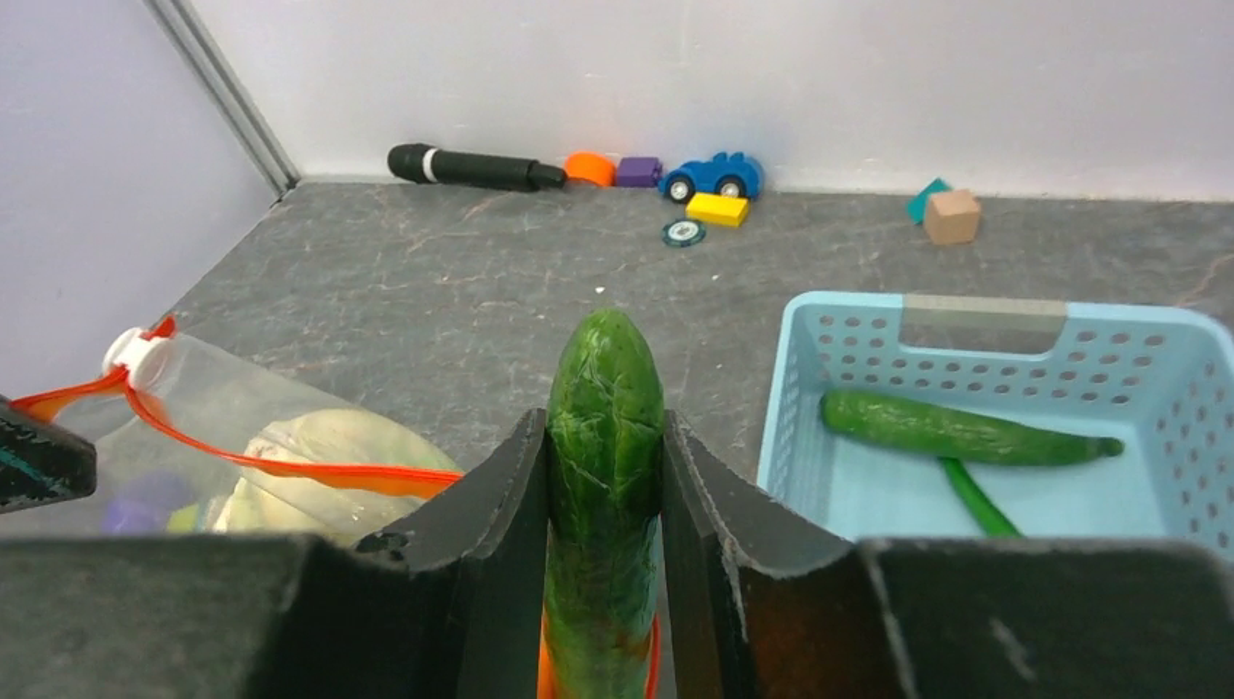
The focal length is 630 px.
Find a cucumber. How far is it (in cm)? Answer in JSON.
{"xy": [901, 423], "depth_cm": 36.1}
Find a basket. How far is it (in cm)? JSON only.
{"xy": [1099, 370], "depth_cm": 34.2}
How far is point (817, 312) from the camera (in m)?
0.370
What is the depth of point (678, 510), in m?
0.095
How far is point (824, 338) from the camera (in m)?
0.383
